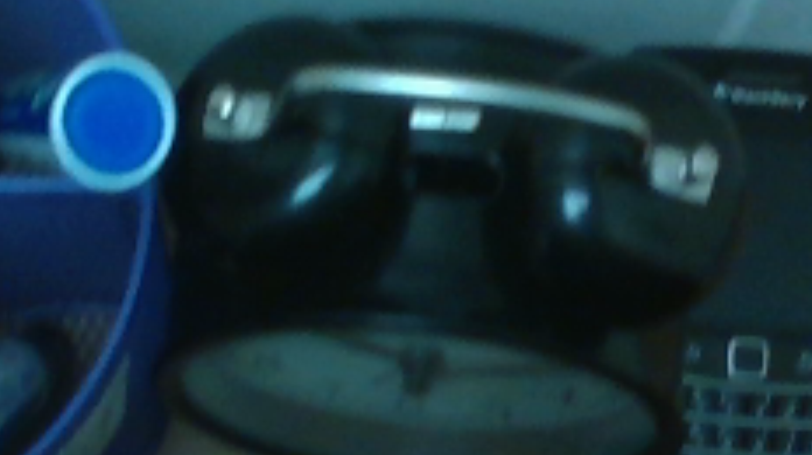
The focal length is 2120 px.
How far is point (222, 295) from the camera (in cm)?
33.8
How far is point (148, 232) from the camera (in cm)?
32.3
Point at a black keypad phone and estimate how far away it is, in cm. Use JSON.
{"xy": [757, 337], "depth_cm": 41.2}
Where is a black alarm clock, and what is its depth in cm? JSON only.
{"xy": [421, 278], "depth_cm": 32.6}
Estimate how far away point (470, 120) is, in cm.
31.0
